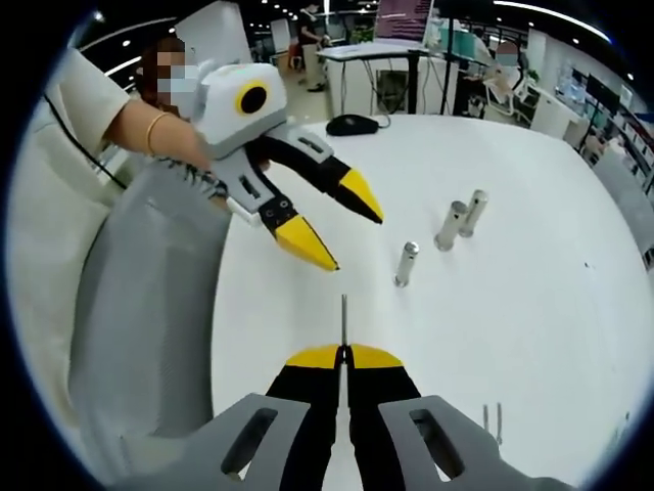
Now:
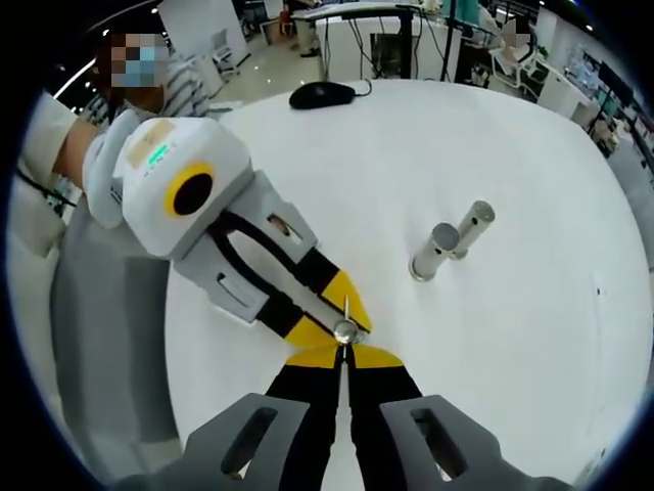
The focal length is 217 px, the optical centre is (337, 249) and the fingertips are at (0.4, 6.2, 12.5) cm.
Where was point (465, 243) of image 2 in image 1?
[472, 222]
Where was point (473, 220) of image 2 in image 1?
[476, 201]
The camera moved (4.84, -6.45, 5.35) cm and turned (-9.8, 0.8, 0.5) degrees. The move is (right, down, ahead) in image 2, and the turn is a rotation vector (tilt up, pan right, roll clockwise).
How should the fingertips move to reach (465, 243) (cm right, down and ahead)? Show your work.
Same point in image 1: (472, 222)
Lens distortion: too large to triangulate
Depth ~ 15.9 cm
Right of the camera ~ 10.7 cm
Down from the camera ~ -0.5 cm
From the fingertips = (right, down, depth) - fingertips = (10.7, -0.5, 15.9) - (0.4, 6.2, 12.5) = (10.3, -6.7, 3.4) cm
Is that point where the fingertips would close? no
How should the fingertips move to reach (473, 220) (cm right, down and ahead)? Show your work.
Same point in image 1: (476, 201)
Lens distortion: too large to triangulate
Depth ~ 13.3 cm
Right of the camera ~ 9.8 cm
Down from the camera ~ -2.1 cm
From the fingertips = (right, down, depth) - fingertips = (9.8, -2.1, 13.3) - (0.4, 6.2, 12.5) = (9.4, -8.3, 0.8) cm
Is that point where the fingertips would close? no
